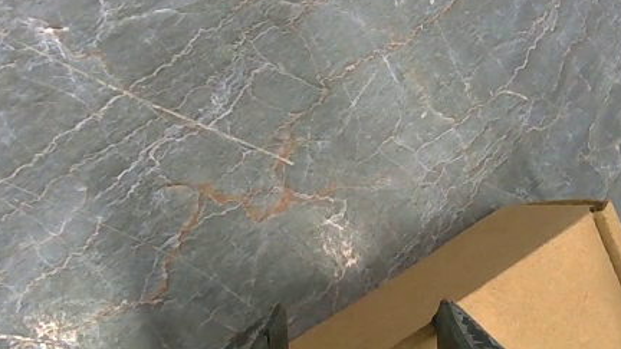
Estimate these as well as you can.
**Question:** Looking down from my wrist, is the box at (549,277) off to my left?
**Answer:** nope

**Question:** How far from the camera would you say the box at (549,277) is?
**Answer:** About 16.2 centimeters from the camera.

